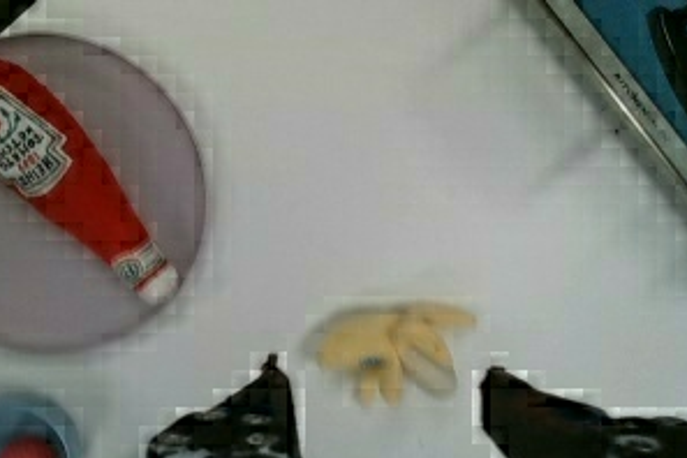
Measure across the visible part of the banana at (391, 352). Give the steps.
Real size ≈ 7.9 cm
Endpoints: (387, 306), (397, 403)
Size in pixels = √((397 − 387)² + (403 − 306)²) = 98 px
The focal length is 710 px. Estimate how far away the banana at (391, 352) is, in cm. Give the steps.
Depth = focal length × real size ÷ size in pixels = 710 × 7.9 ÷ 98 = 57.2 cm
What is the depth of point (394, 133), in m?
0.582
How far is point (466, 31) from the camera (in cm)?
58.5
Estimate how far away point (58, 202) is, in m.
0.521
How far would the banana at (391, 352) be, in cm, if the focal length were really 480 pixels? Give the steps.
Depth = focal length × real size ÷ size in pixels = 480 × 7.9 ÷ 98 = 38.7 cm
